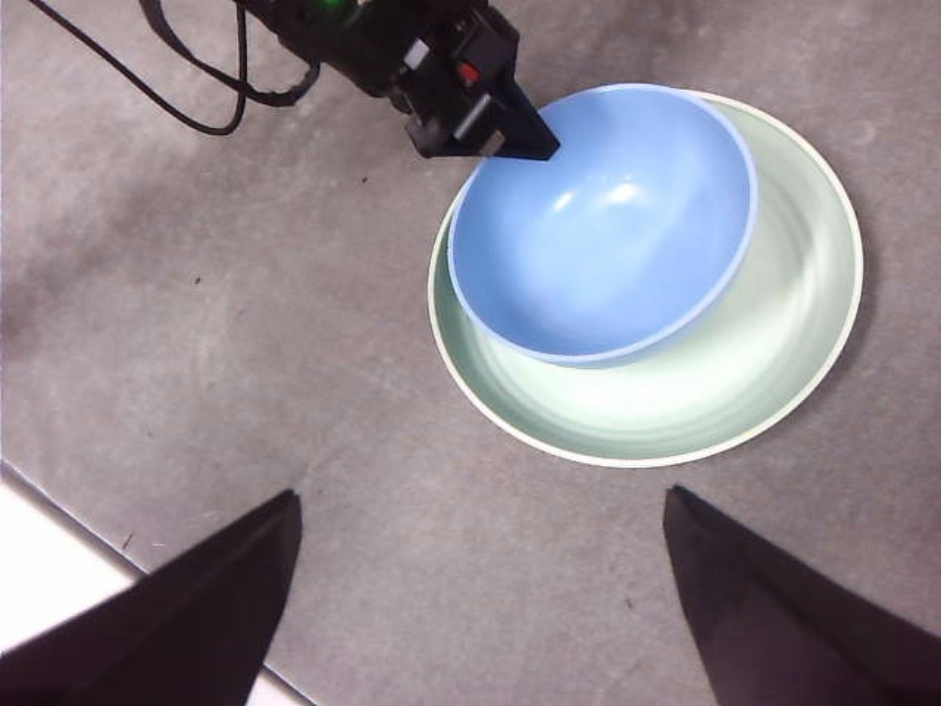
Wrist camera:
### Gripper tips nearest to the plate seen at [765, 339] or the white strip seen at [44, 589]?
The plate

